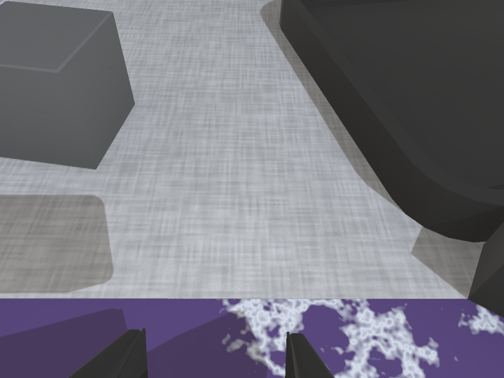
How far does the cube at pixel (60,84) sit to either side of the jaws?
Left 58 millimetres
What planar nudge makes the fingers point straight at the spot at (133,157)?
Left 46 millimetres, then up 41 millimetres
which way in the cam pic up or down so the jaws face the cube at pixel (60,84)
Up
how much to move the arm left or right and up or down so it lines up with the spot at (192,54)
Left 30 millimetres, then up 94 millimetres
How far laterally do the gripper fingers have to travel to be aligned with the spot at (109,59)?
Left 54 millimetres
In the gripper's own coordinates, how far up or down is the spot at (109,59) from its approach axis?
Up 83 millimetres
